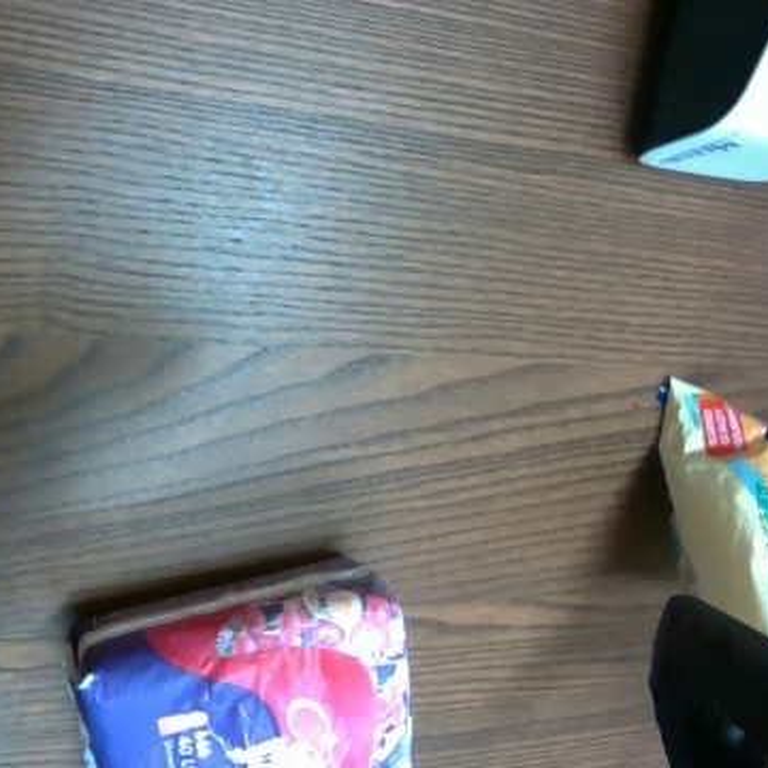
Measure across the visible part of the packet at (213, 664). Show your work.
Real size: about 12.1 cm
Edges: (75, 664), (406, 664)
Apparent size = 406 - 75 = 331 px
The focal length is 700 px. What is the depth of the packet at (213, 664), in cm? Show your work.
Depth = focal length * real size / apparent size = 700 * 12.1 / 331 = 25.6 cm
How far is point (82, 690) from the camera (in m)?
0.23
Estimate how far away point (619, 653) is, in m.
0.38
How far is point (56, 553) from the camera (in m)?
0.27
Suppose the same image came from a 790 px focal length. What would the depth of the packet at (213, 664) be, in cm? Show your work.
Depth = focal length * real size / apparent size = 790 * 12.1 / 331 = 28.9 cm
